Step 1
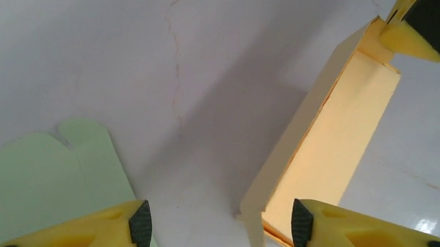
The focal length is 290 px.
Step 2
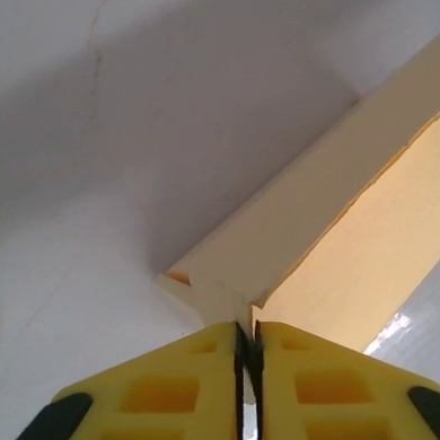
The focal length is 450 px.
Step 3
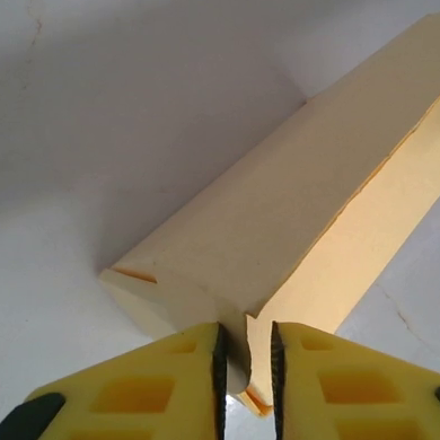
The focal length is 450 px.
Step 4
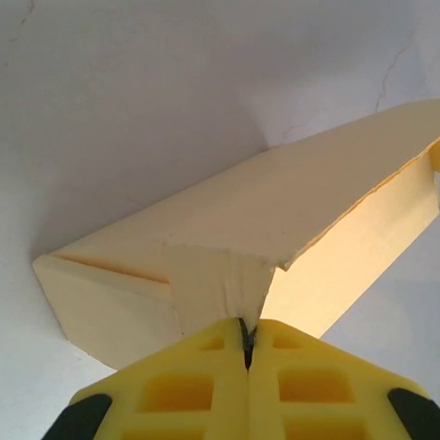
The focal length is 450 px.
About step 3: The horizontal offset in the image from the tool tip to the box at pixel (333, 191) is 20 millimeters right.
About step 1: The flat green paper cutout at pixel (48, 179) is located 262 millimeters from the end effector's fingertips.
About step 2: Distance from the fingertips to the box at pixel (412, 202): 71 millimeters.
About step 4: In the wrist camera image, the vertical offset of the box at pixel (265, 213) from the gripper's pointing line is 15 millimeters up.
